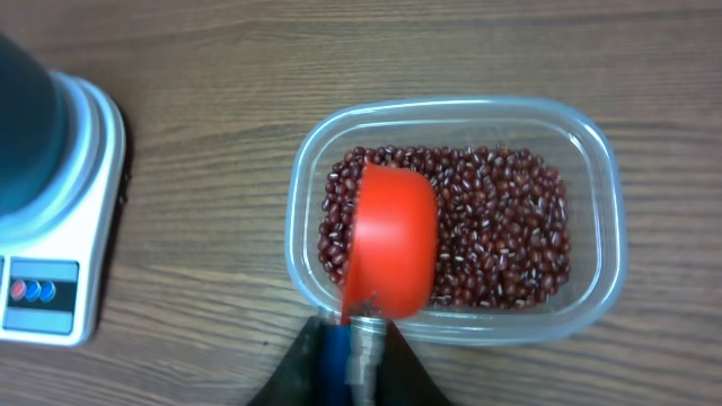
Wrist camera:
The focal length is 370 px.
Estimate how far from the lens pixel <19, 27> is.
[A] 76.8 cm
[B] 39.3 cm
B
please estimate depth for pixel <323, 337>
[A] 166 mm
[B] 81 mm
B
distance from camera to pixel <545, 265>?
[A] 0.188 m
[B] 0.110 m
A
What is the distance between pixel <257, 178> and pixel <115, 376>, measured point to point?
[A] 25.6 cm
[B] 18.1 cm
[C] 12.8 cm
B
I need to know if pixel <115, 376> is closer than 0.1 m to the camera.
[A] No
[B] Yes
A
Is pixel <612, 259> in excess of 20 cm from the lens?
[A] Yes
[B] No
B
